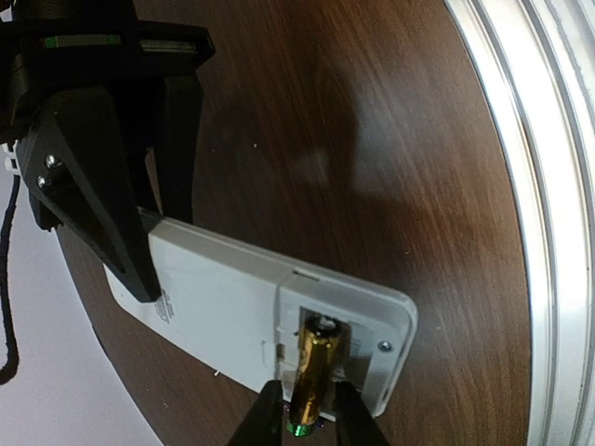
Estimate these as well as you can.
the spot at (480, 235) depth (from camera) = 6.5 in
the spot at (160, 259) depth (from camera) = 3.9 in
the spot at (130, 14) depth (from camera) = 3.4 in
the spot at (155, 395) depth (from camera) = 18.1 in
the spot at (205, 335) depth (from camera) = 4.1 in
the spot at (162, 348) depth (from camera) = 14.9 in
